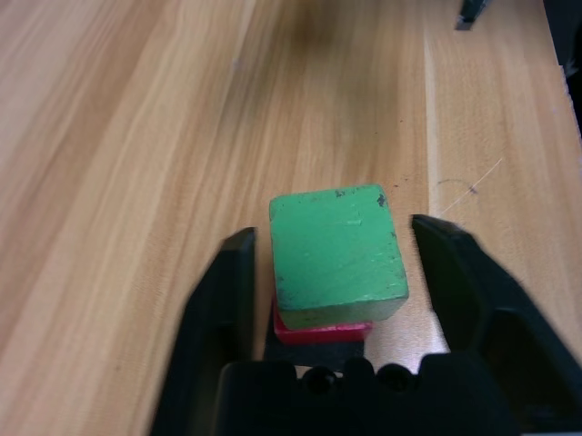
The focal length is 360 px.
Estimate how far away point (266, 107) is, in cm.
24.3
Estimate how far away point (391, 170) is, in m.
0.218
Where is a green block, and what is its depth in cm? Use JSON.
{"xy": [340, 272], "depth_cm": 12.3}
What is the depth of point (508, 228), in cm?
20.0
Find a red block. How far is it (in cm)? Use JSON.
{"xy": [342, 331], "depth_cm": 15.3}
